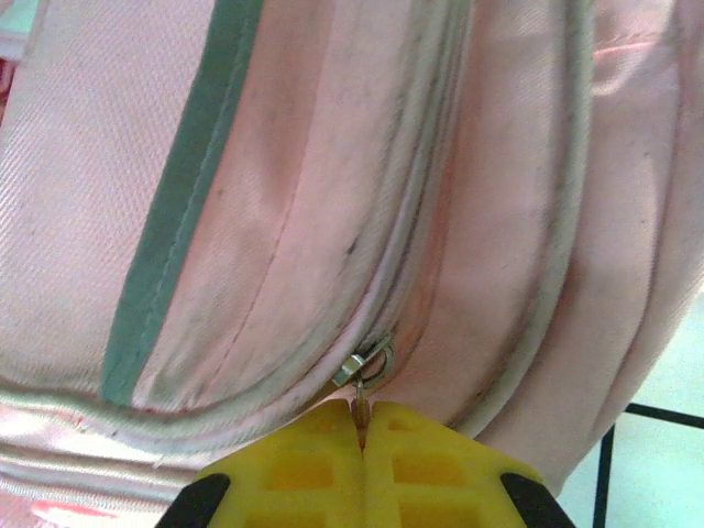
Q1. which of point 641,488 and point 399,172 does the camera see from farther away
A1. point 641,488

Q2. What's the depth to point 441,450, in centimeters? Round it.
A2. 7 centimetres

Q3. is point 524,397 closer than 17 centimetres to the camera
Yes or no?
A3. yes

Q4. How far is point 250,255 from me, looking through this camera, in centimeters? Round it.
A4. 11 centimetres

